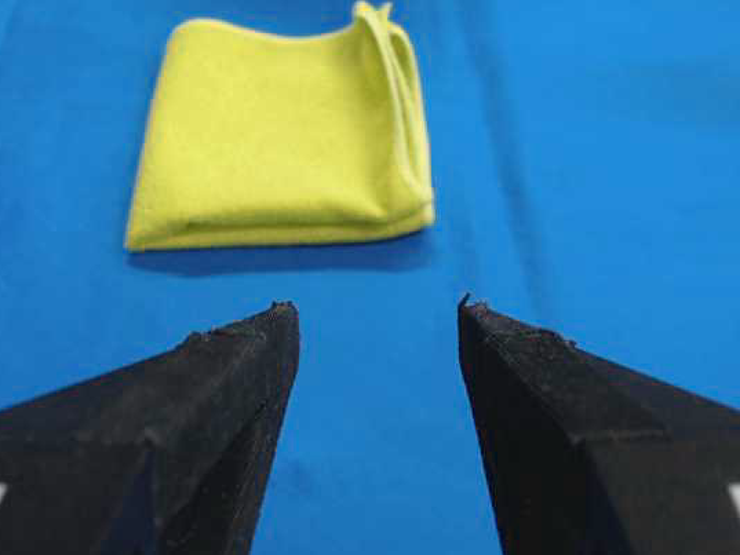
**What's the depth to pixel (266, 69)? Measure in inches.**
around 18.5 inches

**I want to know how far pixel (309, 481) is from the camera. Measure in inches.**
around 12.9 inches

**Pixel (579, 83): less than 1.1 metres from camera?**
yes

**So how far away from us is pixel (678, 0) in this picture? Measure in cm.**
around 51.9 centimetres

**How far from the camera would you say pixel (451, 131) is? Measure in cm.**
around 45.7 centimetres

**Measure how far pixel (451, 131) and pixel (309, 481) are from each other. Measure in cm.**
around 21.1 centimetres

